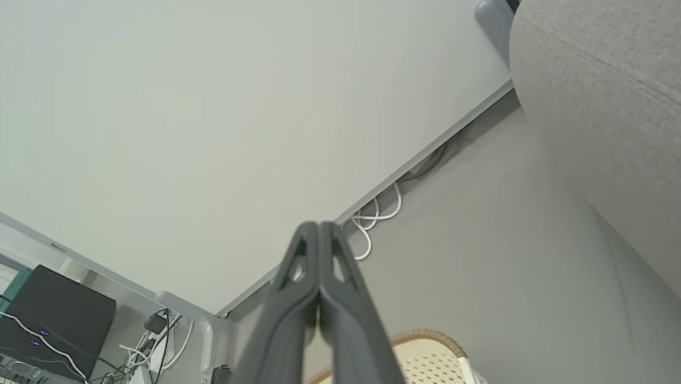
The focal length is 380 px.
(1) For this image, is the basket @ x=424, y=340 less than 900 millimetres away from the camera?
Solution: yes
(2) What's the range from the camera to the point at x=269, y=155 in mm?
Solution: 760
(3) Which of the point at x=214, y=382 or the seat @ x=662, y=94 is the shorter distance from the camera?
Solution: seat @ x=662, y=94
